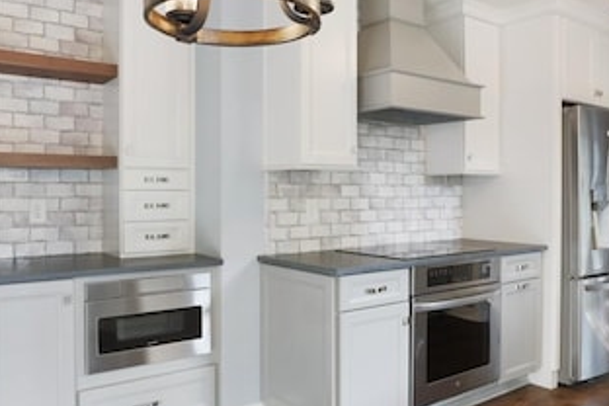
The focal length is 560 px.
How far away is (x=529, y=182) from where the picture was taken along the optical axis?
3794 mm

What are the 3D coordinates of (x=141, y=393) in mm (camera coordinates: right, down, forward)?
(-797, 927, 2729)

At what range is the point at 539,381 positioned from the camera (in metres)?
3.73

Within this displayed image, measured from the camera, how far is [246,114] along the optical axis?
3.02 meters

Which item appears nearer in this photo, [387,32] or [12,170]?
[12,170]

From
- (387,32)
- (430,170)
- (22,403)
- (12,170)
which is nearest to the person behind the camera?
(22,403)

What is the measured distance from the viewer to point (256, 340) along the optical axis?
3.10 m

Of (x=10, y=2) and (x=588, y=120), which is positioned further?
(x=588, y=120)

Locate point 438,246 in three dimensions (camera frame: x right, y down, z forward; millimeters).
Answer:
(846, 278, 3599)

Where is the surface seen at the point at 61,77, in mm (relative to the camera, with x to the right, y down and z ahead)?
(-1284, -664, 2925)

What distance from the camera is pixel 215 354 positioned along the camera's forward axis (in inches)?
117

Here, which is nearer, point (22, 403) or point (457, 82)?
point (22, 403)

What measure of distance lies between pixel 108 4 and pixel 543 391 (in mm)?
3514

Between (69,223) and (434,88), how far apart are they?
223 centimetres

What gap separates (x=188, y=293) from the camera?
2.84 metres

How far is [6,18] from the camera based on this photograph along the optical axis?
2856 millimetres

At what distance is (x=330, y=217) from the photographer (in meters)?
3.49

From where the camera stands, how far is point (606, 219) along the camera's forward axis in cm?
383

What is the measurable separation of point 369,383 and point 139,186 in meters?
1.54

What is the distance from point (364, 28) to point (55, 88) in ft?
6.18

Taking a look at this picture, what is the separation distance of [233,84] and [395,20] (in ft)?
3.79

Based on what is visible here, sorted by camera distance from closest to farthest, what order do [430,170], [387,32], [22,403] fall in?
[22,403]
[387,32]
[430,170]

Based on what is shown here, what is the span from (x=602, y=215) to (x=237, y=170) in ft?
8.20
